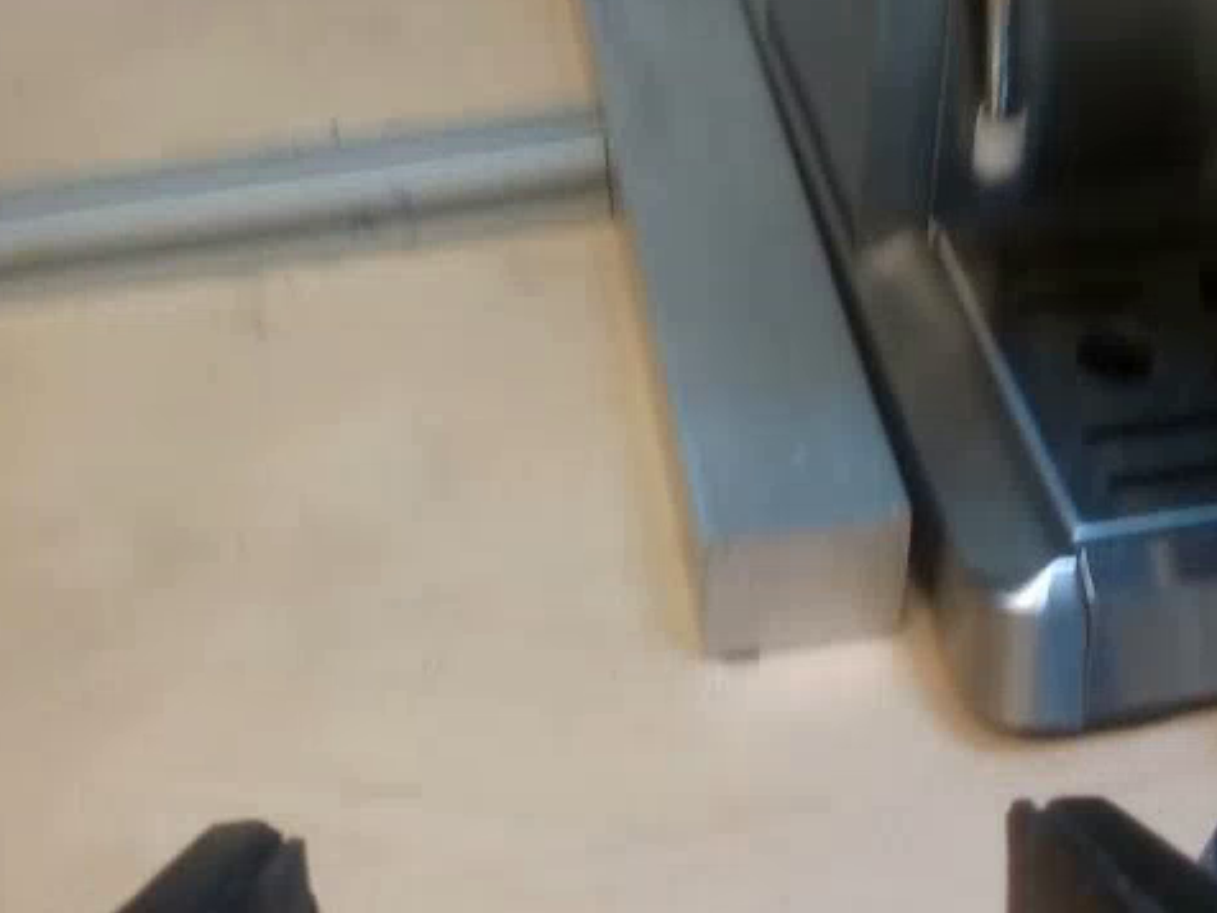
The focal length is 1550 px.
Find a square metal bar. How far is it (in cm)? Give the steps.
Pixel: (752, 351)
Opposite edges: (641, 289), (824, 254)
Span in pixels = sqrt((824 - 641)^2 + (289 - 254)^2) = 186 px
Physical span: about 5.1 cm
Distance from the camera = focal length * physical span / span in pixels = 1550 * 5.1 / 186 = 42.5 cm
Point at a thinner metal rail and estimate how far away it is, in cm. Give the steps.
Pixel: (177, 198)
Opposite edges: (178, 163), (191, 257)
Span in pixels = sqrt((191 - 178)^2 + (257 - 163)^2) = 95 px
Physical span: about 3.1 cm
Distance from the camera = focal length * physical span / span in pixels = 1550 * 3.1 / 95 = 50.6 cm
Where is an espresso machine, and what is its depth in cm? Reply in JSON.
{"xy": [1098, 425], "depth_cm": 36.7}
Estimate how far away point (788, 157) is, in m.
0.45
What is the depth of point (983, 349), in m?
0.39
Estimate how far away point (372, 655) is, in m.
0.41
